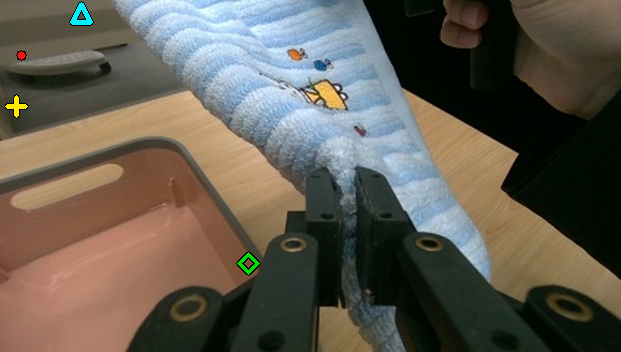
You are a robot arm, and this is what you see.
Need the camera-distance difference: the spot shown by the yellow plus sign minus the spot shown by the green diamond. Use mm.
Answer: 1169 mm
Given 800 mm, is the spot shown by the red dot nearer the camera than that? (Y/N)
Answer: N
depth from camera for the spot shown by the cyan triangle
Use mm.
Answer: 1121 mm
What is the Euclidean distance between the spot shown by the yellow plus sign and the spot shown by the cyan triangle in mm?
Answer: 625 mm
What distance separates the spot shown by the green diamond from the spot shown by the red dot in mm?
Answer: 1346 mm
